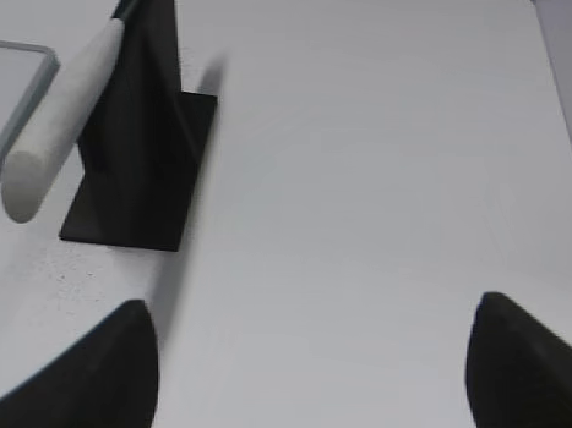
Q1. Camera-to-point at column 157, row 95 range? Roughly is fine. Answer in a sentence.
A1. It's roughly 40 centimetres from the lens.

Q2. The point at column 288, row 141 vs the point at column 127, row 366: is the first one farther from the camera?
A2. yep

Q3. Given the point at column 98, row 152 and the point at column 432, row 55, return the one closer to the camera. Reply in plain English.
A3. The point at column 98, row 152, by the look of it.

